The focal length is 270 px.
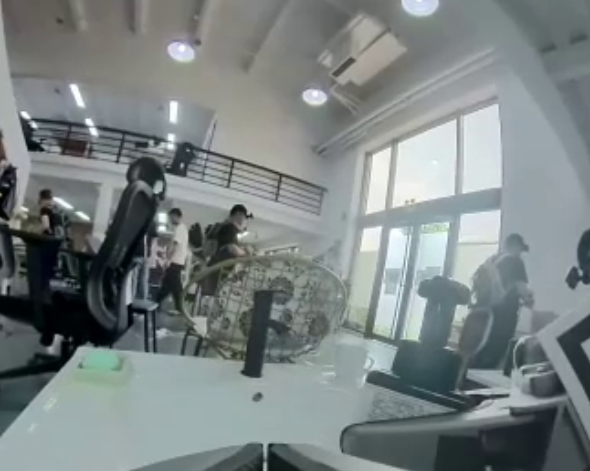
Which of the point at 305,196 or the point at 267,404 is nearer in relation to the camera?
the point at 267,404

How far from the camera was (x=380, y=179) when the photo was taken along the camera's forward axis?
20.304 ft

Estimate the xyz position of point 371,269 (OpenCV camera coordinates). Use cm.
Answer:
(159.5, 66.0, 567.4)

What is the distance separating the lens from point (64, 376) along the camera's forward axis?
0.282 meters

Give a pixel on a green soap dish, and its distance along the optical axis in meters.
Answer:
(101, 362), 0.363 meters

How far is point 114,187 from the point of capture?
16.439ft

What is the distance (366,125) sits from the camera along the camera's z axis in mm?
6048

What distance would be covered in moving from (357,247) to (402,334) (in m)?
2.204

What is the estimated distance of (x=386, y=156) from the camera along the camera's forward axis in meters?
6.203

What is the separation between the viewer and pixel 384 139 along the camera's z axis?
5967 mm

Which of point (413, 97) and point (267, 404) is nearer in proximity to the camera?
point (267, 404)

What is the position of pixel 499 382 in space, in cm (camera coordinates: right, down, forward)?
(86.0, 54.0, 89.7)

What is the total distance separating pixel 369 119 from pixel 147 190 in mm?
5712

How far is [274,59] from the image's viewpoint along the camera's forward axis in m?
5.772

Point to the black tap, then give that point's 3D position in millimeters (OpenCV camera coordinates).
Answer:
(258,333), at (-71, 192, 516)

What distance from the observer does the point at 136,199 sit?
1001 millimetres

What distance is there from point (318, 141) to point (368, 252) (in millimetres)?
3033

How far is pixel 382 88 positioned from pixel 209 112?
369.1 centimetres

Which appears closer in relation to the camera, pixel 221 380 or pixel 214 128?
pixel 221 380
